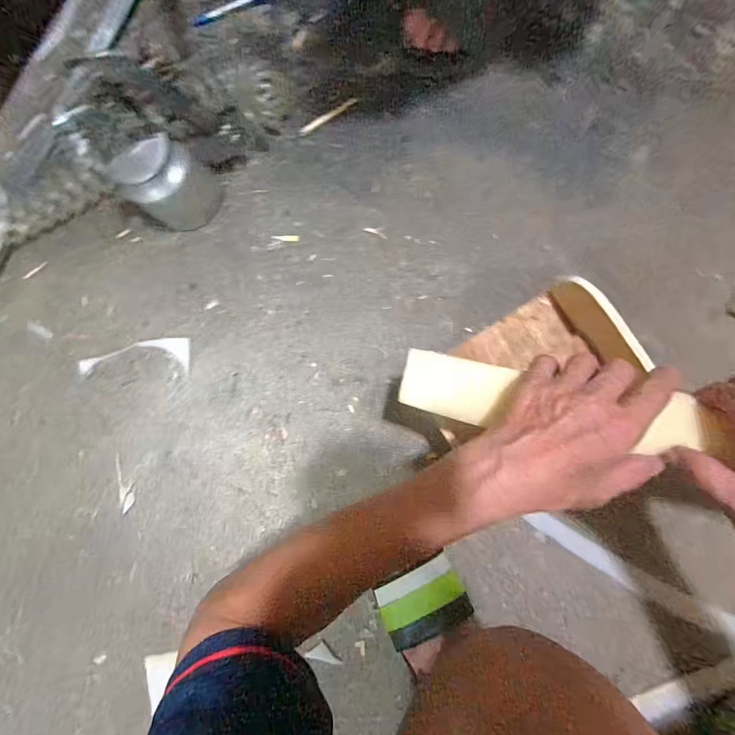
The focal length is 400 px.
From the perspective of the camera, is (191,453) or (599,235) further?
(191,453)

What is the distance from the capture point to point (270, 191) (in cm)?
58.0

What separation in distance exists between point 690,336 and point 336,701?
0.641m

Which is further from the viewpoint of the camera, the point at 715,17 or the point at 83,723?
the point at 83,723

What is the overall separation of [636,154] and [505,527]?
50.5 centimetres

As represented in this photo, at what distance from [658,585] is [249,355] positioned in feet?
1.948

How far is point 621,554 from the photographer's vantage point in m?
0.489

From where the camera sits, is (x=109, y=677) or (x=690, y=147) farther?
(x=109, y=677)

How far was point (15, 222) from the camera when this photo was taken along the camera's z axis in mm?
612

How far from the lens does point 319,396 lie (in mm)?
553

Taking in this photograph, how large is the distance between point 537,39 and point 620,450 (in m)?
0.569

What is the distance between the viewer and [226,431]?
57.1 centimetres

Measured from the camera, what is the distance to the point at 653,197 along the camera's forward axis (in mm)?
502

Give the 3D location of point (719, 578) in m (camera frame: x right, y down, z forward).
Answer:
(0.410, 0.246, 0.470)

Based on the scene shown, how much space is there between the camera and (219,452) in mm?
571

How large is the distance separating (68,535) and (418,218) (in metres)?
0.693

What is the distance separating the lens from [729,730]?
44.1cm

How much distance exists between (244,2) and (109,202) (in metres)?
0.368

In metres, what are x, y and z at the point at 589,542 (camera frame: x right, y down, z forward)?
(0.273, 0.215, 0.494)

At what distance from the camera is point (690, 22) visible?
1.674ft

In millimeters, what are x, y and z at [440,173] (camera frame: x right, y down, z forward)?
(100, -265, 543)
